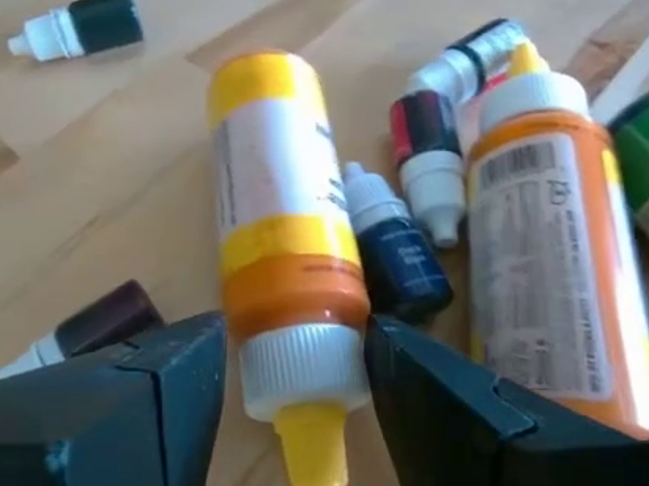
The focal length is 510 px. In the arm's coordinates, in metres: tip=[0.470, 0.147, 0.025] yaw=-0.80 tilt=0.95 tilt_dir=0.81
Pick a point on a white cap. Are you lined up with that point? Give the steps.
White cap: pixel (301, 360)
Where the gripper would land, going straight down: (301, 333)
Error right in the image ~ -0.001 m
Error up in the image ~ -0.009 m
Image right, in the arm's axes = (cos(yaw), sin(yaw)) = (cos(-0.80), sin(-0.80)) = (0.697, -0.717)
Image up, in the arm's axes = (-sin(yaw), cos(yaw)) = (0.717, 0.697)
Move = error right * image right + error up * image up = -0.001 * (0.697, -0.717) + (-0.009) * (0.717, 0.697) = (-0.007, -0.006) m
New position = tip + move = (0.470, 0.147) + (-0.007, -0.006) = (0.463, 0.141) m
Distance to move = sqrt((-0.007)**2 + (-0.006)**2) = 0.009 m
Lined up (within 0.02 m)? 0.009 < 0.02, so yes
